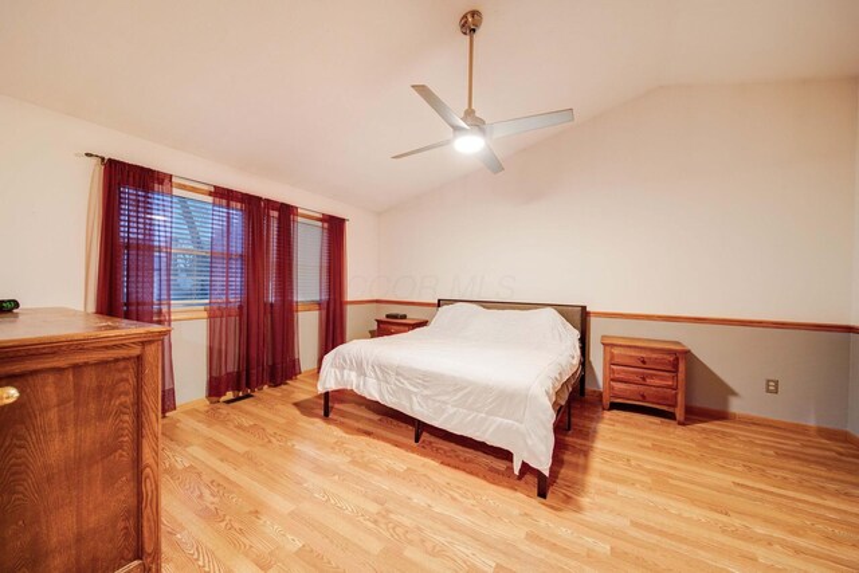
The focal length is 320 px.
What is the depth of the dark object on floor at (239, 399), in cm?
314.0
